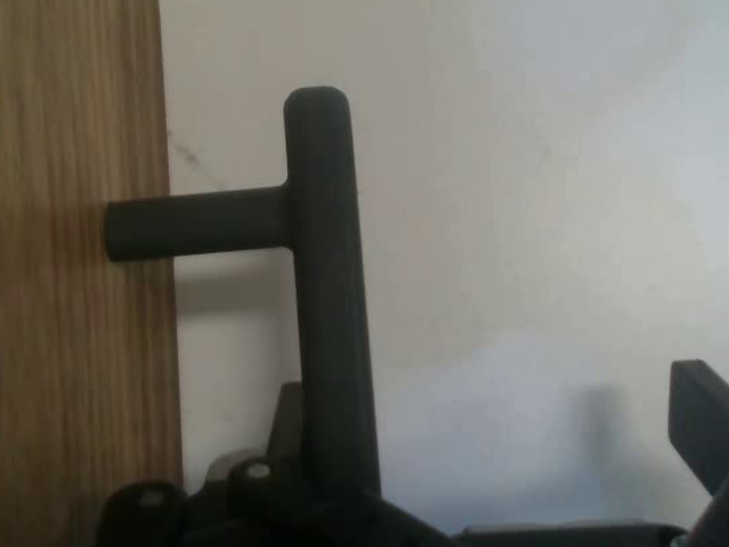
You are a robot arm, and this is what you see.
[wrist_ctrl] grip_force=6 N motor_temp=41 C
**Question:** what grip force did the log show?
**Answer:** 6 N

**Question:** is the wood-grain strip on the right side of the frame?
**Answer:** No, it's on the left.

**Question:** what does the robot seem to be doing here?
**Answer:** It seems to be gripping or handling a dark bar-shaped part with a side stub.

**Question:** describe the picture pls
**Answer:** A close-up of a dark bar with a stub sticking out to the left, in front of a pale surface and a strip of brown wood grain, with dark gripper parts along the bottom and right.

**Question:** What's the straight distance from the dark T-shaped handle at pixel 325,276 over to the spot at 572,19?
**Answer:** 0.146 meters

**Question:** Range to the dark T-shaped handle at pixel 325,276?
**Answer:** 0.144 meters

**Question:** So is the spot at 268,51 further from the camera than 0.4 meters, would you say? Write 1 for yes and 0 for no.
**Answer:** 0

